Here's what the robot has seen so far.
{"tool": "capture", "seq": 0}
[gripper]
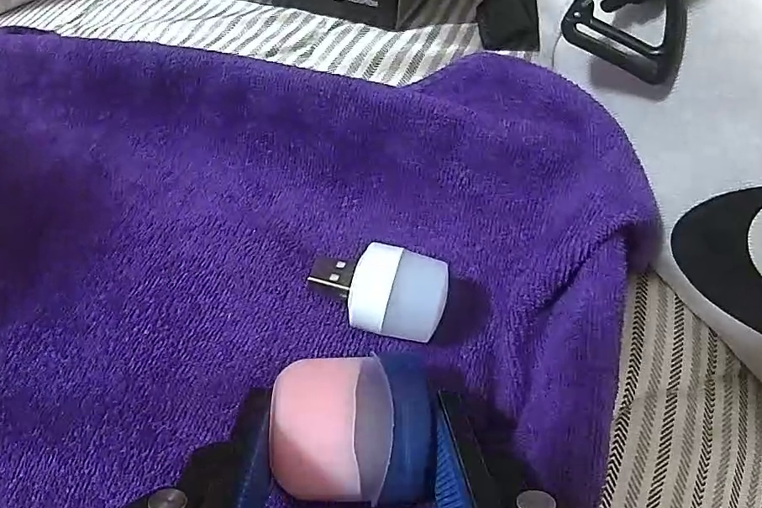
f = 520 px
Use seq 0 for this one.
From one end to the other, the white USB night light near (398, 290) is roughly 4 cm.
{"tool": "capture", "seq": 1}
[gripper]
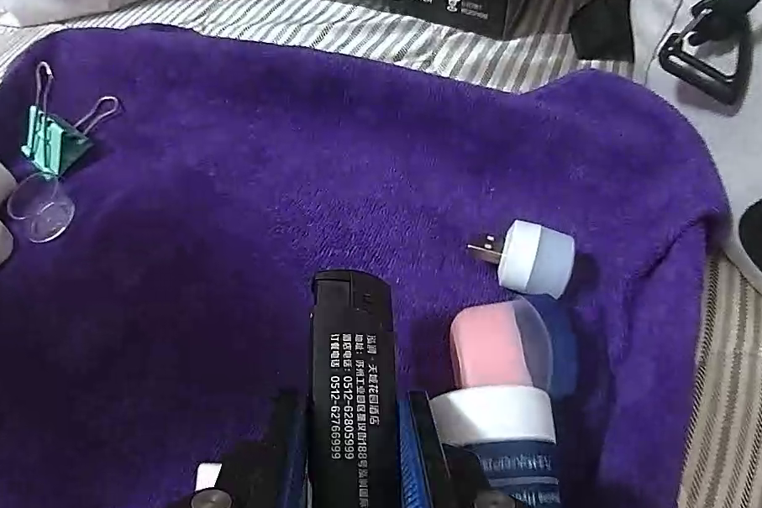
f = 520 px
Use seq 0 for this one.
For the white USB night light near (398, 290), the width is 2 cm.
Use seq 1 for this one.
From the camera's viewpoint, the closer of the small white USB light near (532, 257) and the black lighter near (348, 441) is the black lighter.
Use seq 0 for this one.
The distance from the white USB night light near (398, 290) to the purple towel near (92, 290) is 9 cm.
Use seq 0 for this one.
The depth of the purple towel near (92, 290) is 15 cm.
